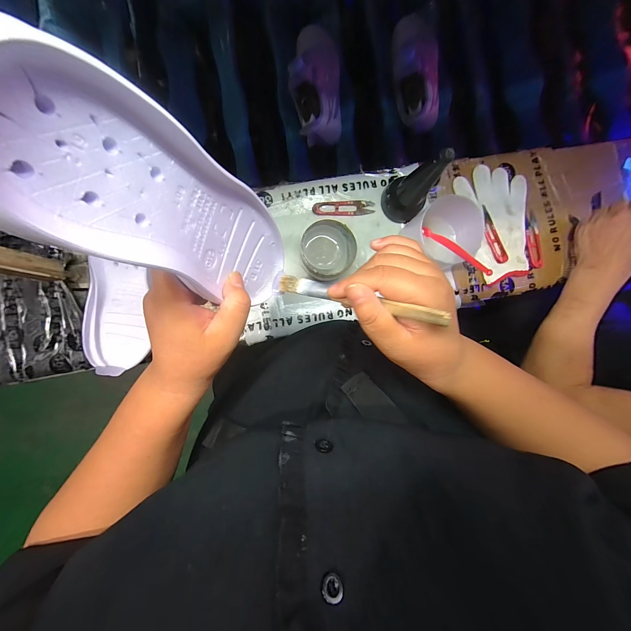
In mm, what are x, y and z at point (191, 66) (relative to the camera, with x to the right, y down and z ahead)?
(-229, -458, 499)

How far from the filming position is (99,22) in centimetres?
48.0

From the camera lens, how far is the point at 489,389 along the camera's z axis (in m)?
0.228

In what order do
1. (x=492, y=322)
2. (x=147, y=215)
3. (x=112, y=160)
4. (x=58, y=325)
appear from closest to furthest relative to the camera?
(x=112, y=160)
(x=147, y=215)
(x=58, y=325)
(x=492, y=322)

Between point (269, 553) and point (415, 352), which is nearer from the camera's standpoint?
point (269, 553)

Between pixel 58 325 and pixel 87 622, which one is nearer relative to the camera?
pixel 87 622

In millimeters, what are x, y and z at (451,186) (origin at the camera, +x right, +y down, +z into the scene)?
(237, -226, 472)

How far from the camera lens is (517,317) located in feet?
1.921

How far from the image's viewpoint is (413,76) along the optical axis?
0.480 metres

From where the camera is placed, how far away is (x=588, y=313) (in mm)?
421

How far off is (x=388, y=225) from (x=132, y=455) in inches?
17.85

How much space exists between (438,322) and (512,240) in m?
0.424

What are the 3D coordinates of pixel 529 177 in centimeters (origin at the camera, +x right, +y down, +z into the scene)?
(38.5, -24.7, 48.6)

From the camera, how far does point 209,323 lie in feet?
0.708

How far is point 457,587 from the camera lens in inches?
5.49

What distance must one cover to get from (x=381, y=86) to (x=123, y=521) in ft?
2.303

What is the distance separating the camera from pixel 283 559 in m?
0.141

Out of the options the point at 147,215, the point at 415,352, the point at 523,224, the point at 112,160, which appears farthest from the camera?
the point at 523,224

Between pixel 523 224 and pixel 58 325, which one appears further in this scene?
pixel 523 224

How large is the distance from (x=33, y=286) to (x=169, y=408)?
14.99 inches

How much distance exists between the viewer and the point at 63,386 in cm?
112.9

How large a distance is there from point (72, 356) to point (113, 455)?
0.911 ft

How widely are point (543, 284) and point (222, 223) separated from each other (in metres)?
0.566
